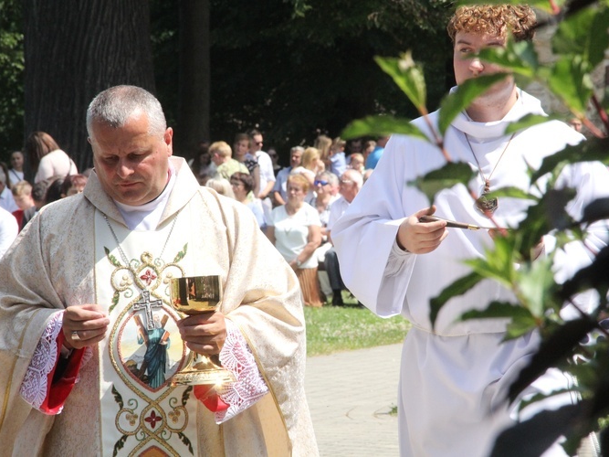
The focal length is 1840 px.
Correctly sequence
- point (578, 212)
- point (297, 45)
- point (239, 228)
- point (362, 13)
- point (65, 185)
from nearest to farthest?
point (578, 212), point (239, 228), point (65, 185), point (362, 13), point (297, 45)

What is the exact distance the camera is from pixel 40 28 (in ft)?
70.0

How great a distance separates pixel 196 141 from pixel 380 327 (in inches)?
541

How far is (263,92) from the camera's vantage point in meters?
48.3

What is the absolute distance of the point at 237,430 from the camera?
6314 mm

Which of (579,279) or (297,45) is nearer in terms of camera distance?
(579,279)

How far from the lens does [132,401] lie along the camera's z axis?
6.36m

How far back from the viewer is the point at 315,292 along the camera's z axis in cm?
2532

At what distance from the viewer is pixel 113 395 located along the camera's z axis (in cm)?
634

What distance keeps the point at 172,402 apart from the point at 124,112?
3.32 ft

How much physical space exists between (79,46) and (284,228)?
184 inches

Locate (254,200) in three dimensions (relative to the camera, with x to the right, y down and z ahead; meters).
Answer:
(-0.69, -0.38, 25.14)

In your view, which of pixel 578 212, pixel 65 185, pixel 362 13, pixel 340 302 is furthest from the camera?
pixel 362 13

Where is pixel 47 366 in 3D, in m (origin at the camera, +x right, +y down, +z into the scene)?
(-0.86, 0.46, 6.14)

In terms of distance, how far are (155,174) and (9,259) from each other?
0.64 metres

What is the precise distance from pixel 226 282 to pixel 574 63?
186 inches

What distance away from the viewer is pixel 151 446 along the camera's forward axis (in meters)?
6.33

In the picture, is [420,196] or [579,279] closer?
[579,279]

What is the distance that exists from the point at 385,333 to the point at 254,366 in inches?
590

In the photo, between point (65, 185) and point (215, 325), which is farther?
point (65, 185)

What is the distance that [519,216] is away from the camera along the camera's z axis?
5863 mm

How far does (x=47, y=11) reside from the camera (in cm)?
2114

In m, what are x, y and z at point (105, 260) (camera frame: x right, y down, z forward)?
(-0.72, 0.12, 6.63)
